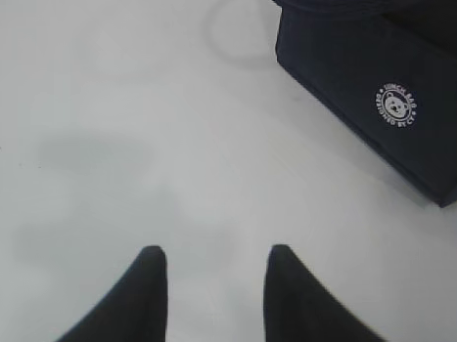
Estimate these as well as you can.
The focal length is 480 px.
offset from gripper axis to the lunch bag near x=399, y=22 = Right: 121 mm, up: 42 mm
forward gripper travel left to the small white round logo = 244 mm
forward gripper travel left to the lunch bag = 226 mm
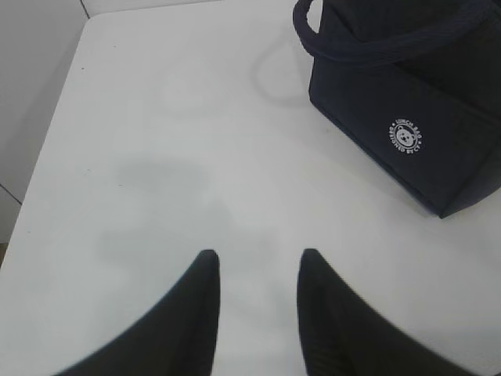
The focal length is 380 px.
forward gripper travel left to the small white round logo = 244 mm
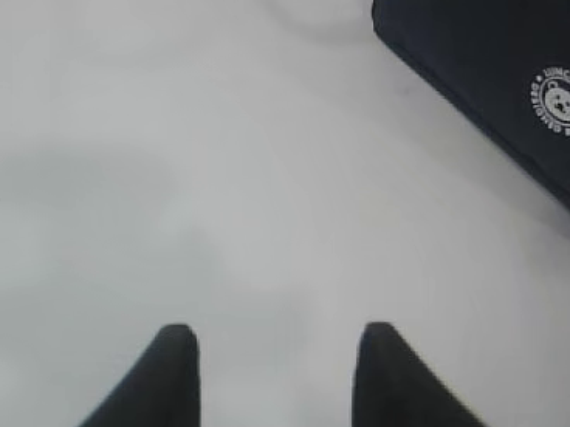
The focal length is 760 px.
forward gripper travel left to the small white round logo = 245 mm
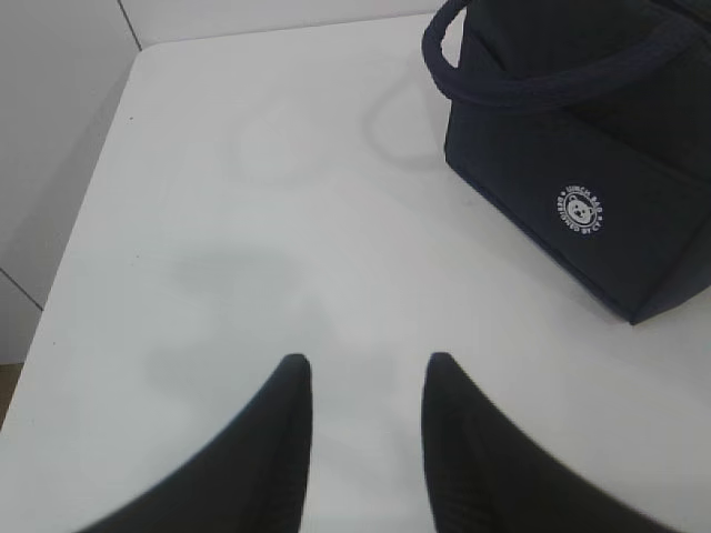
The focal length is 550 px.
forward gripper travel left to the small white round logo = 245 mm
